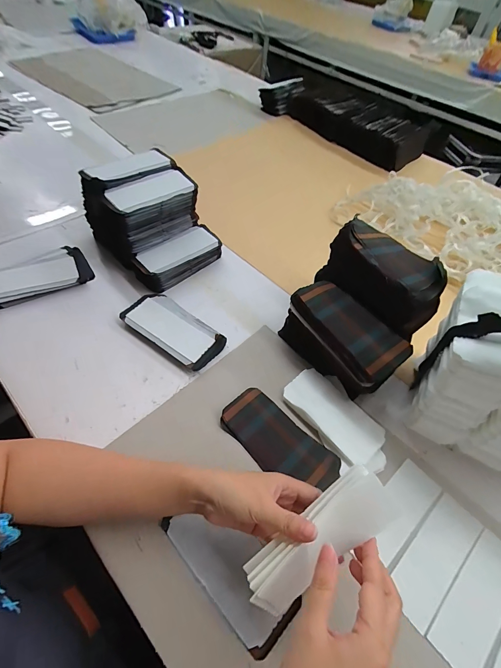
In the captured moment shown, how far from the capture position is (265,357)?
0.49 metres

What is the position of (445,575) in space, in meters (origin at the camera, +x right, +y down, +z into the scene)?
(0.223, 0.276, 0.354)

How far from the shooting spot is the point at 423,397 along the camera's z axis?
1.338ft

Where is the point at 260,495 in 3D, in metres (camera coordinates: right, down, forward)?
(0.010, 0.160, 0.306)

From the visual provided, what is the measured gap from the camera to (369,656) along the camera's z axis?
8.46 inches

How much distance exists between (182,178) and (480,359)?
0.54 m

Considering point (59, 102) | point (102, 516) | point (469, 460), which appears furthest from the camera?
point (59, 102)

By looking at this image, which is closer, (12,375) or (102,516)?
(102,516)

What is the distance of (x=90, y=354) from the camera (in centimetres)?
47.8

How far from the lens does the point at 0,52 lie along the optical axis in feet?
3.24

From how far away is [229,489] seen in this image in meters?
0.31

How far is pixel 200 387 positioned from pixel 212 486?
174 millimetres

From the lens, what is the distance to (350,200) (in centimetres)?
76.5

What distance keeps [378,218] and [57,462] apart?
2.488 ft

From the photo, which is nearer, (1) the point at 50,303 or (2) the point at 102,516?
(2) the point at 102,516

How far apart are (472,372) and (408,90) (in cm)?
233.8

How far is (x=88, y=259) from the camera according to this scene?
0.59 meters

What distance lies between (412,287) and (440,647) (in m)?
0.40

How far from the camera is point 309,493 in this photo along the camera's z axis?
1.086 ft

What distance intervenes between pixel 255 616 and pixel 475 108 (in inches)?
89.34

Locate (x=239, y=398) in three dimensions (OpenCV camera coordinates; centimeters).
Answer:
(-1.5, 9.4, 45.2)

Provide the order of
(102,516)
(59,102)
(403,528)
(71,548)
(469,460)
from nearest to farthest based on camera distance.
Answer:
(102,516) → (403,528) → (469,460) → (71,548) → (59,102)
